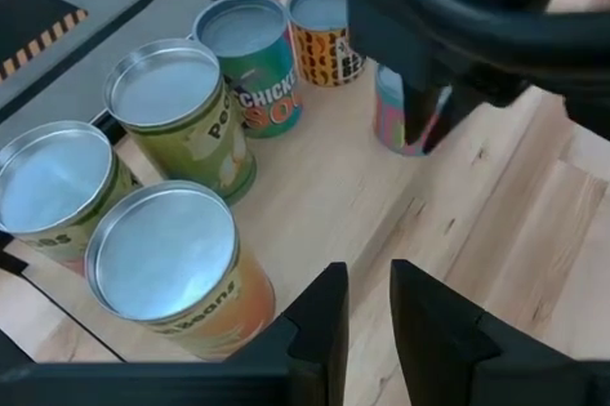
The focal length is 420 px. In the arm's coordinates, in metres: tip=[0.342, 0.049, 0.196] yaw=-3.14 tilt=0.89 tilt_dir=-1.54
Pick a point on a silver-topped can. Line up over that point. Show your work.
Silver-topped can: at (57, 178)
Going straight down, the gripper lands at: (355, 389)
Gap right in the picture ≈ -0.154 m
Gap up in the picture ≈ 0.084 m
Picture right, in the arm's axes = (cos(yaw), sin(yaw)) = (cos(-3.14), sin(-3.14)) = (-1.000, -0.002)
Picture up, in the arm's axes = (-sin(yaw), cos(yaw)) = (0.002, -1.000)
Move = gap right · picture right + gap up · picture up = -0.154 · (-1.000, -0.002) + 0.084 · (0.002, -1.000) = (0.154, -0.084) m
New position = tip + move = (0.342, 0.049) + (0.154, -0.084) = (0.496, -0.035) m
Length of the move = √(0.154² + (-0.084)²) = 0.175 m
Lined up to begin with (within 0.02 m)? 0.175 ≥ 0.02, so no
